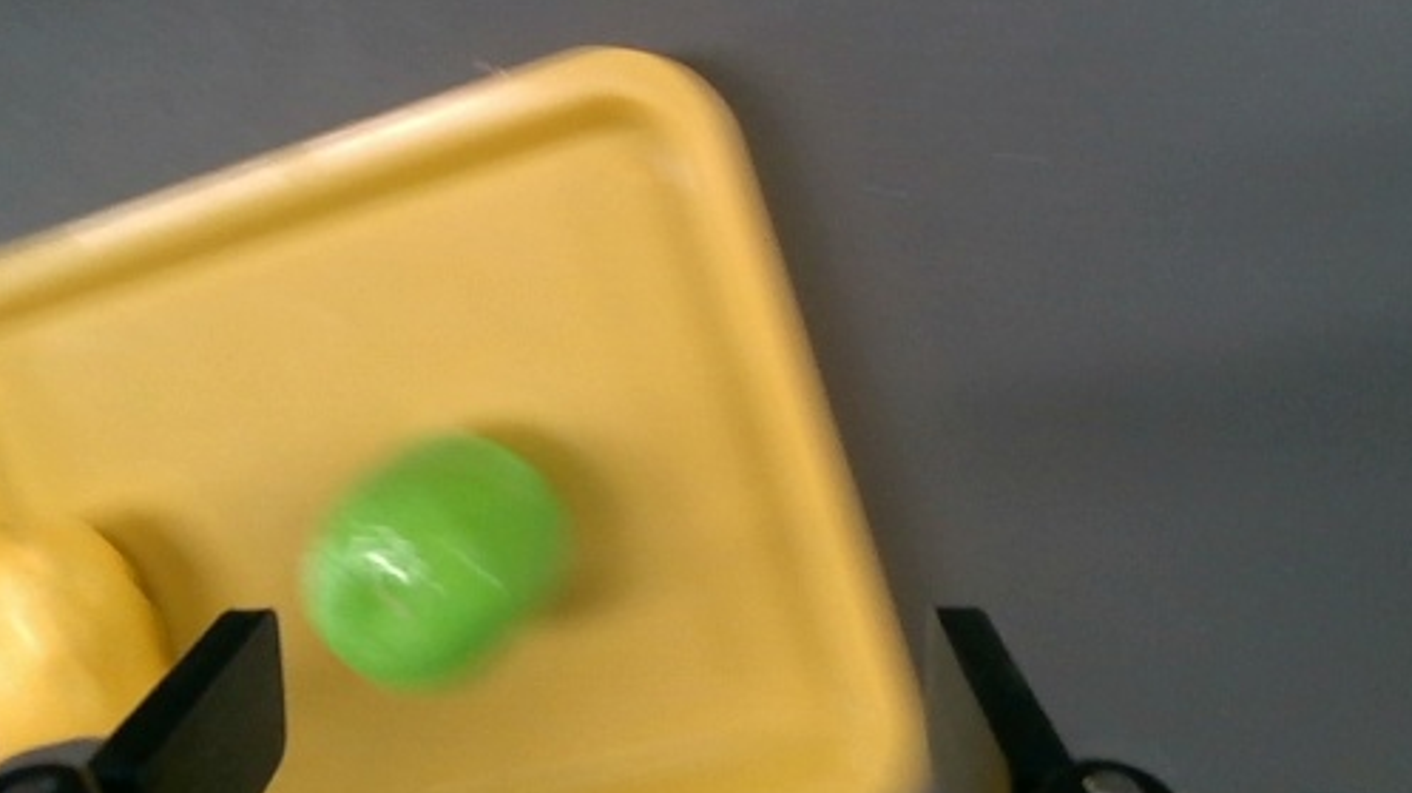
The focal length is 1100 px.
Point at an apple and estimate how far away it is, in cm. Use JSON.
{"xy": [436, 561], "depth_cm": 30.7}
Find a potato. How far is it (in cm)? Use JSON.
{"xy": [38, 643], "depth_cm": 34.9}
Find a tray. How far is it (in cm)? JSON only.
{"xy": [706, 214], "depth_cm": 32.9}
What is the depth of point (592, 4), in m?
0.35
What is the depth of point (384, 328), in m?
0.38
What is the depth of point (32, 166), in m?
0.38
